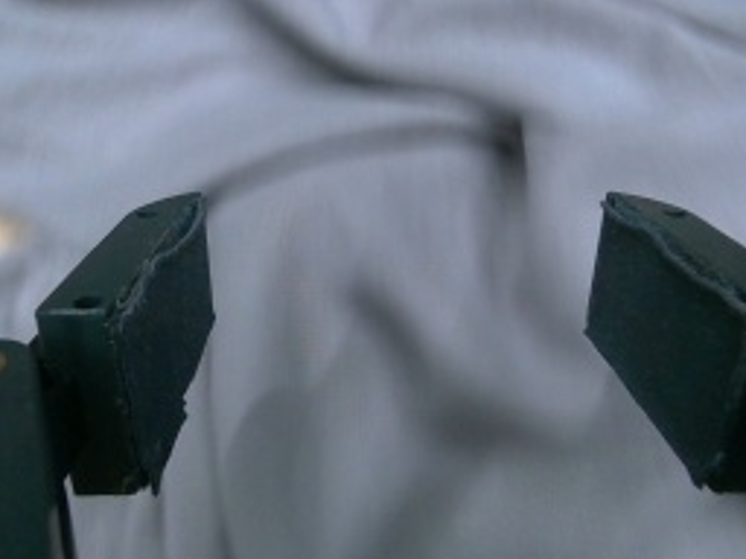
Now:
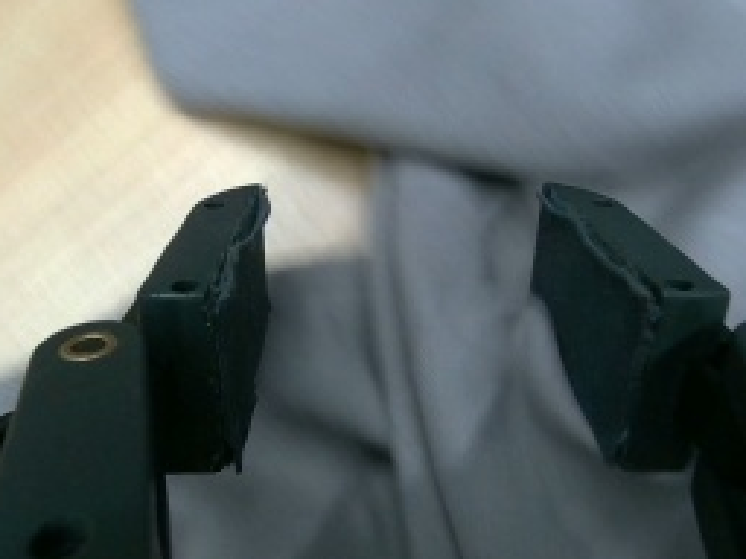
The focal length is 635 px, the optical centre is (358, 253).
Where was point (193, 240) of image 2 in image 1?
on the gripper
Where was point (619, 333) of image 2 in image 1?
on the gripper
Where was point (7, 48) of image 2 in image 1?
out of view
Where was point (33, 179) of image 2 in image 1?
out of view
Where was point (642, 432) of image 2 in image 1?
on the gripper
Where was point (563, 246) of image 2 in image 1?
on the gripper
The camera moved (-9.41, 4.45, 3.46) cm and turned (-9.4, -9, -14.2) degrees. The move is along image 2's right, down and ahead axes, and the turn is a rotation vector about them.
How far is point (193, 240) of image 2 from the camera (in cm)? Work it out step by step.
In image 1: it moves with the camera, so can't triangulate
Depth by eye ≈ 8.7 cm
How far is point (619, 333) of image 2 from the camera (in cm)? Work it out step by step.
In image 1: it moves with the camera, so can't triangulate
Depth by eye ≈ 7.8 cm
